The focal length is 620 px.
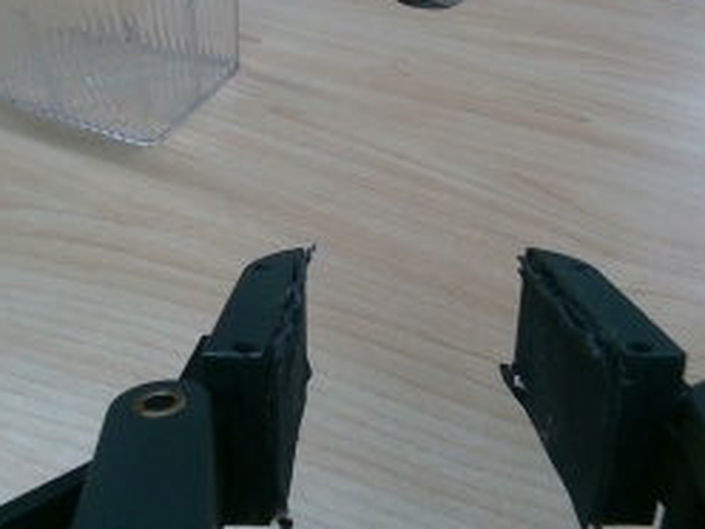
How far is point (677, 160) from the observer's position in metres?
0.28

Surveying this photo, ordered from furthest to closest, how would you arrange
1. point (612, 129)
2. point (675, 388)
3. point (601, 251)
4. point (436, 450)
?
point (612, 129), point (601, 251), point (436, 450), point (675, 388)

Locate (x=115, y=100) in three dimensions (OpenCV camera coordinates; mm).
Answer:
(-98, -68, 255)

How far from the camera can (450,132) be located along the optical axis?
0.28 m

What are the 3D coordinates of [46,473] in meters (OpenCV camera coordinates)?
(-0.084, 0.057, 0.171)

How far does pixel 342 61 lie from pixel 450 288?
0.16m

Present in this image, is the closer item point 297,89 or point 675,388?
point 675,388

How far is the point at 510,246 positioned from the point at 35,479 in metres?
0.17

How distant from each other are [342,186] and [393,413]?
0.345ft

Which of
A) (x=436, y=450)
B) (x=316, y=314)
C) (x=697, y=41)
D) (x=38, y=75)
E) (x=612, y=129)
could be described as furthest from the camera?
(x=697, y=41)

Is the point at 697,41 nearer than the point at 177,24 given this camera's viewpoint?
No

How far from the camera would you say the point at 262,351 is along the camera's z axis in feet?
0.24

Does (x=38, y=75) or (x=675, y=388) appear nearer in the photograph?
(x=675, y=388)

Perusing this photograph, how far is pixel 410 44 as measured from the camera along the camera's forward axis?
0.34 meters

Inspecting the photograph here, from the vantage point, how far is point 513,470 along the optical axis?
0.18 metres

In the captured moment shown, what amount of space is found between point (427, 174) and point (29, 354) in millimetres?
164

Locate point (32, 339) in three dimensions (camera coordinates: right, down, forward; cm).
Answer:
(-10.3, 2.4, 20.0)

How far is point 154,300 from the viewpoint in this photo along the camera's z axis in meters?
0.21

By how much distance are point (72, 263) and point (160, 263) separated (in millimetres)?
31

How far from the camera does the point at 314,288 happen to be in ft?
0.72

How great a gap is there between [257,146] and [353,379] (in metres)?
0.12

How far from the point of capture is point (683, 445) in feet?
0.22

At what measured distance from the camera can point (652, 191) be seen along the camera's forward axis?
263 mm
